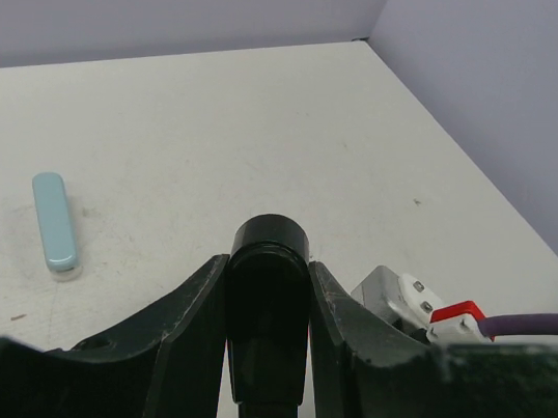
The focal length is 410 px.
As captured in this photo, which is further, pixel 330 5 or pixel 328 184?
pixel 330 5

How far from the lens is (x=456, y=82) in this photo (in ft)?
2.458

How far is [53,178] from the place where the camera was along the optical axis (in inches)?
16.16

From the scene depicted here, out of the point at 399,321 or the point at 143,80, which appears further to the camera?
the point at 143,80

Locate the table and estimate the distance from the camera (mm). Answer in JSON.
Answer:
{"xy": [213, 124], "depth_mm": 587}

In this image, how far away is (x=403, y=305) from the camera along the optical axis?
0.597 ft

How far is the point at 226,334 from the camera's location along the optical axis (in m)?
0.079

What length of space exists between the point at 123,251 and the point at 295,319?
1.279 feet

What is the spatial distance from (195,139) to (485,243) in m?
0.452

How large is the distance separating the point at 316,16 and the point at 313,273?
2.419ft

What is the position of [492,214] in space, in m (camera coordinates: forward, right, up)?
(0.650, 0.343, -0.008)

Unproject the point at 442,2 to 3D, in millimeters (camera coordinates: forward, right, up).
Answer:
(734, 293, 370)

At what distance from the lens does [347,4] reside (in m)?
0.781

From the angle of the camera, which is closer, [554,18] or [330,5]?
[554,18]

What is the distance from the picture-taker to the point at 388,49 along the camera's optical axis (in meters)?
0.858

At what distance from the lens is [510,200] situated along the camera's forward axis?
719 millimetres

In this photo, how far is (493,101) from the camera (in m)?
0.703

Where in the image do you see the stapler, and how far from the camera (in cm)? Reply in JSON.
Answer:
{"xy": [269, 241], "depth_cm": 12.9}

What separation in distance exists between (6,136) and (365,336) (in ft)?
1.759
